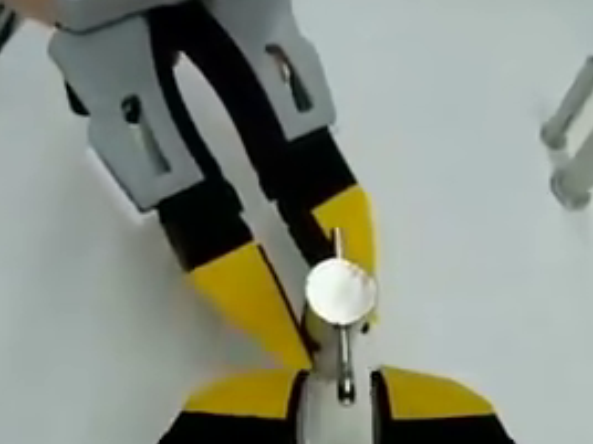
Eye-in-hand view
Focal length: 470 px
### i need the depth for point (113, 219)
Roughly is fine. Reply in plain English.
I'd say 206 millimeters.

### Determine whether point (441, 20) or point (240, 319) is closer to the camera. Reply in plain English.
Point (240, 319) is closest.

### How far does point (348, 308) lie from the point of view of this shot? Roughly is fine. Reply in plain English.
Its depth is about 122 millimeters.

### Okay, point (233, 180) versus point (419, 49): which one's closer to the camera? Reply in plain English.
That's point (233, 180).

